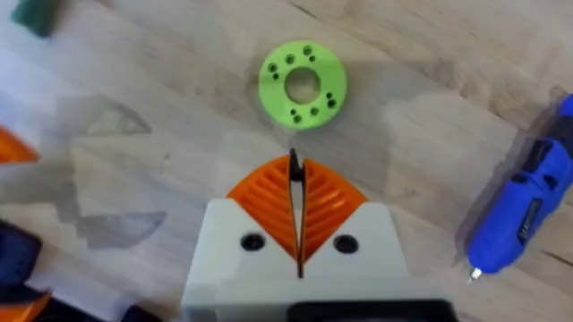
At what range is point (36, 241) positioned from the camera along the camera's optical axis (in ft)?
1.29

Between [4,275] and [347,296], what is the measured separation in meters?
0.46

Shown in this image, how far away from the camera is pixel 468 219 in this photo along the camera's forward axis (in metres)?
0.38

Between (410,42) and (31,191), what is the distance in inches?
18.00

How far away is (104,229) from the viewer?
0.39 meters

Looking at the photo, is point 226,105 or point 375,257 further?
point 226,105

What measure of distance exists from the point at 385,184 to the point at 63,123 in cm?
36.6

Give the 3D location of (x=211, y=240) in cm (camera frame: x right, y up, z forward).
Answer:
(-2.8, -3.0, 11.8)

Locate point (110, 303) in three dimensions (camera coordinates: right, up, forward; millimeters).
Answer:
(-229, -188, 417)

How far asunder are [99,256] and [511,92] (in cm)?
50.5

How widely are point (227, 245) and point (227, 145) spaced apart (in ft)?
0.84

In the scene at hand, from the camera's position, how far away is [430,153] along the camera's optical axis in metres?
0.36

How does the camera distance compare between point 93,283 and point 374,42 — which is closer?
point 374,42

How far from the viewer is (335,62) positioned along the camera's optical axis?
1.051ft

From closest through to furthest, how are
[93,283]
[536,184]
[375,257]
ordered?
[375,257] → [536,184] → [93,283]

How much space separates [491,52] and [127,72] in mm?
377

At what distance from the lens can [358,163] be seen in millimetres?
363

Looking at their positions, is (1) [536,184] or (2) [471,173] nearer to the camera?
(1) [536,184]

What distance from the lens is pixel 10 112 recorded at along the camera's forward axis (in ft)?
1.19

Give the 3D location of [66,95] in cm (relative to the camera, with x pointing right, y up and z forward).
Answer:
(-24.3, 6.7, 35.6)

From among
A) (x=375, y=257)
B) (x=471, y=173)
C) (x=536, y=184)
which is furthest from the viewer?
(x=471, y=173)

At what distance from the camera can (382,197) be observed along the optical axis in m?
0.37

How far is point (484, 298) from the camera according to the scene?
1.306 feet
